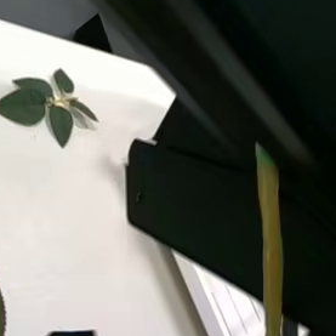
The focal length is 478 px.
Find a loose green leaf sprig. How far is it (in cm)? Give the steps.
Position in the image: (45, 102)
Endpoints: (19, 79), (68, 141)
Apparent span = sqrt((68 - 19)^2 + (141 - 79)^2) = 79 px
Real span: about 9.3 cm
Depth = focal length * real span / apparent span = 478 * 9.3 / 79 = 56.3 cm
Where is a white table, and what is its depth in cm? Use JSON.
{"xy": [72, 229], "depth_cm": 50.3}
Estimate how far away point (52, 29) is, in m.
2.31
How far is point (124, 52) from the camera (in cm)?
229.9
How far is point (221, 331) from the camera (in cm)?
56.1
